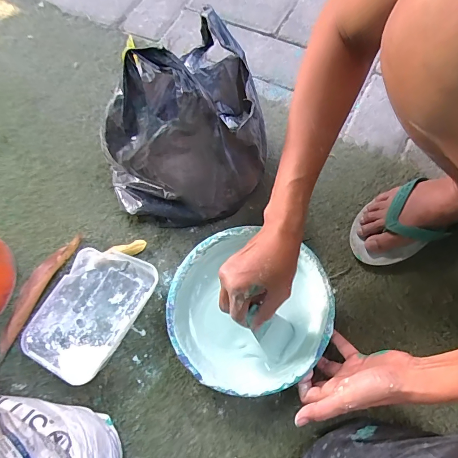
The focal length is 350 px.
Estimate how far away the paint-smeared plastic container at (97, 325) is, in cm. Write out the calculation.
Endpoints: (127, 254), (48, 371)
Actual span ≈ 19.0 cm
Span in the image = sqrt((127 - 48)^2 + (371 - 254)^2) = 141 px
Depth = focal length * actual span / span in the image = 350 * 19.0 / 141 = 47.2 cm
